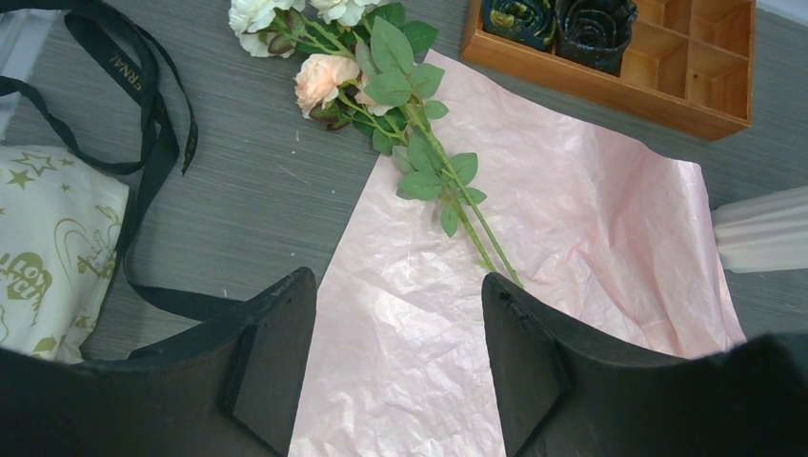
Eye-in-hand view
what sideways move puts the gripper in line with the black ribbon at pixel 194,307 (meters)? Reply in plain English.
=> Centering the tool tip on the black ribbon at pixel 194,307 calls for a sideways translation of 0.183 metres left.
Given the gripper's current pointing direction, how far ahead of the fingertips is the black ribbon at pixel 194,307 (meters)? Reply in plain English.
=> Along where the gripper points, the separation between its tips and the black ribbon at pixel 194,307 is 0.100 metres.
